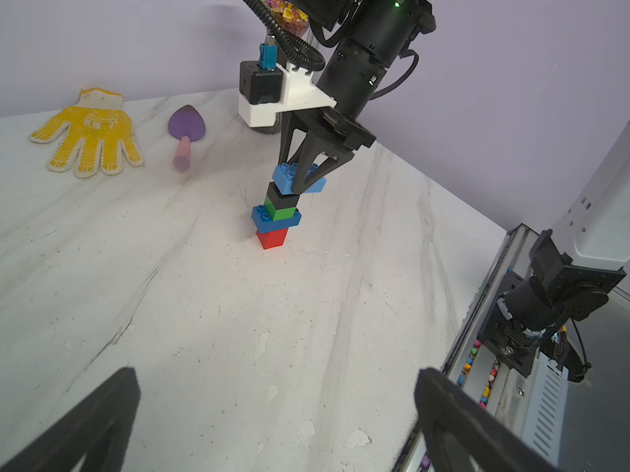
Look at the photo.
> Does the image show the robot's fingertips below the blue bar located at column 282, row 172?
Yes.
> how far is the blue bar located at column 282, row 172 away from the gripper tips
That's about 27.6 cm.
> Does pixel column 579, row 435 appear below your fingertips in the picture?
Yes.
